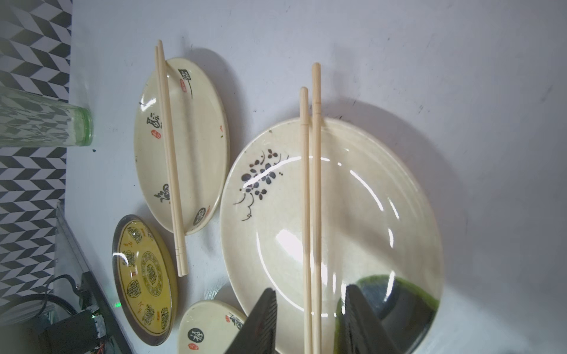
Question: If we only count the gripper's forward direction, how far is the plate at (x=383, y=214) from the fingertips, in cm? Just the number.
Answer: 3.0

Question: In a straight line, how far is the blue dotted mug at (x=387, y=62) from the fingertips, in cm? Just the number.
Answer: Not visible

